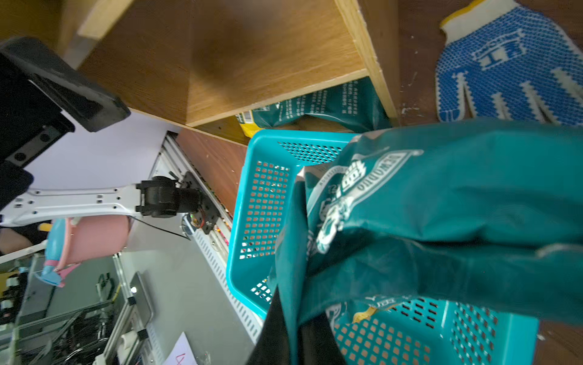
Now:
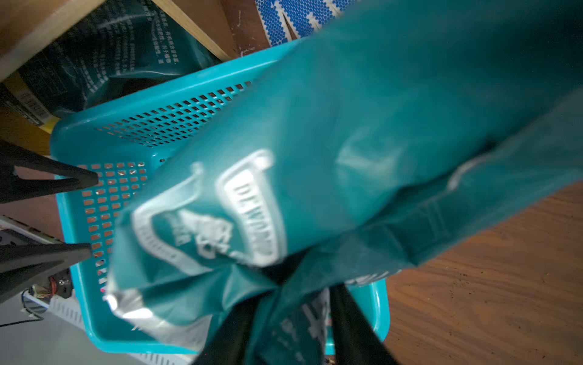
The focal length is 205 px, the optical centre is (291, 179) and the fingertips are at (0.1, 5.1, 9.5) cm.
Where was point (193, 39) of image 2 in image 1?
[377, 99]
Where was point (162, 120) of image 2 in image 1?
[319, 151]
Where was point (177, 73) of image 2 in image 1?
[352, 123]
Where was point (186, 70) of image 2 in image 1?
[360, 122]
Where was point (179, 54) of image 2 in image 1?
[359, 108]
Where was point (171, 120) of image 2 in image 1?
[324, 152]
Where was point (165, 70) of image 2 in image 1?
[344, 118]
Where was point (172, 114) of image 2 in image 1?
[328, 150]
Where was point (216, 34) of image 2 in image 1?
[393, 94]
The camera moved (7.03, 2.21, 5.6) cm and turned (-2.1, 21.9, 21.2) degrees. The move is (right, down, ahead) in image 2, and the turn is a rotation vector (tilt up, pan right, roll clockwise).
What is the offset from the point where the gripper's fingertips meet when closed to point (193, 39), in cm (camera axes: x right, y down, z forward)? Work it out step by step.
In image 1: (377, 99)
Lens distortion: small
Corrected for the turn = (377, 99) rotated by (2.1, -21.9, -21.2) degrees = (262, 84)
Disparity in x = 262 - 193 = 69 px
Pixels from centre = 262 - 291 = -29 px
Depth = (focal length * move right - pixels from centre * move ahead) / disparity = (205 * 7.03 - (-29) * 5.6) / 69 = (1441.15 - (-162.4)) / 69 = 1603.55 / 69 = 23.2 cm
Right of the camera ≈ -11.2 cm
Down from the camera ≈ -14.8 cm
Offset = (right, down, depth) - fingertips = (-11.2, -14.8, 23.2) - (0.1, 5.1, 9.5) = (-11.3, -19.9, 13.7) cm
If I closed now, would that point be between the fingertips? no
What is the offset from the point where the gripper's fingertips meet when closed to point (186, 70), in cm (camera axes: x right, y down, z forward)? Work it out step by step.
In image 1: (360, 122)
Lens distortion: small
Corrected for the turn = (360, 122) rotated by (2.1, -21.9, -21.2) degrees = (255, 109)
Disparity in x = 255 - 186 = 69 px
Pixels from centre = 255 - 291 = -36 px
Depth = (focal length * move right - pixels from centre * move ahead) / disparity = (205 * 7.03 - (-36) * 5.6) / 69 = (1441.15 - (-201.6)) / 69 = 1642.75 / 69 = 23.8 cm
Right of the camera ≈ -12.2 cm
Down from the camera ≈ -11.8 cm
Offset = (right, down, depth) - fingertips = (-12.2, -11.8, 23.8) - (0.1, 5.1, 9.5) = (-12.3, -16.9, 14.3) cm
If I closed now, would that point be between the fingertips? no
